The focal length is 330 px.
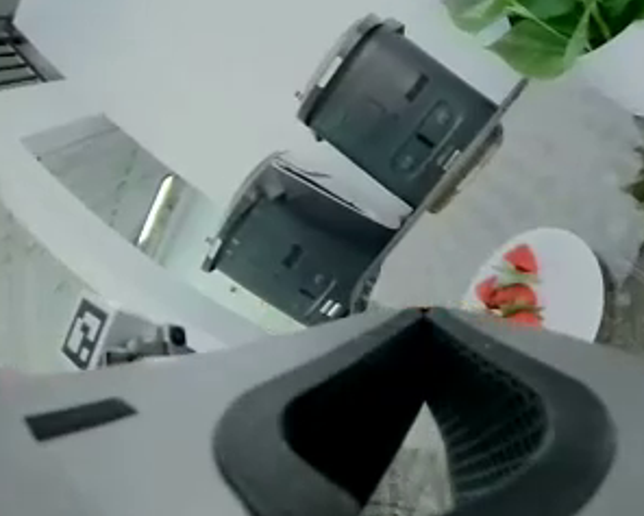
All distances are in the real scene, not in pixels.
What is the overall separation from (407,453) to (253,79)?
78.85 inches

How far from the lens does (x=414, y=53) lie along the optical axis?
1046 mm

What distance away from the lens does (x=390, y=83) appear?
1.083 m

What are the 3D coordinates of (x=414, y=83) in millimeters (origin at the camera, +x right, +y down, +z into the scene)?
(320, -640, 1068)

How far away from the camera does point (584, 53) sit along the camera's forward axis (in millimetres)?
156

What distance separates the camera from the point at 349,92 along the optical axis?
1.135 metres

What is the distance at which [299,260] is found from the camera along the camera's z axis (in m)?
1.529

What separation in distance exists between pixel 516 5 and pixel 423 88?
1.055m

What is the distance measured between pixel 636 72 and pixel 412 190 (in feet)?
3.940

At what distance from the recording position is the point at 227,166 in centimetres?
219.5

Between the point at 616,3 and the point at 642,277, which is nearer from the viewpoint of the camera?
the point at 616,3

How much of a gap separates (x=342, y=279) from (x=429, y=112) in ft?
2.745

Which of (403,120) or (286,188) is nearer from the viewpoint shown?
(403,120)

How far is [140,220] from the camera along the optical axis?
16.131ft

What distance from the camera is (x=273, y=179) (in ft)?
4.986

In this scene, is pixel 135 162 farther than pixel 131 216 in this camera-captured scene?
No

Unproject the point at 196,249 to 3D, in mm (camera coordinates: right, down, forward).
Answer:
(-1944, -82, 5377)
